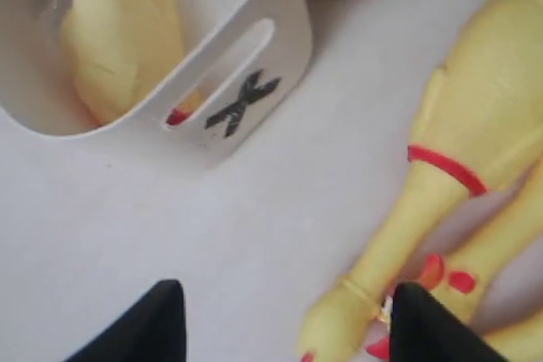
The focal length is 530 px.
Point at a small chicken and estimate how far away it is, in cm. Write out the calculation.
Pixel: (121, 39)
Edge pixels: (61, 33), (180, 33)
Size in the image = 180 - 61 = 119 px
Actual size ≈ 8.0 cm
Depth = focal length × actual size / size in the image = 530 × 8.0 / 119 = 35.6 cm
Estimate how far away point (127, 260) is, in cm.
39.1
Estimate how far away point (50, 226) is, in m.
0.412
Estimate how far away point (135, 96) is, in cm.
33.5
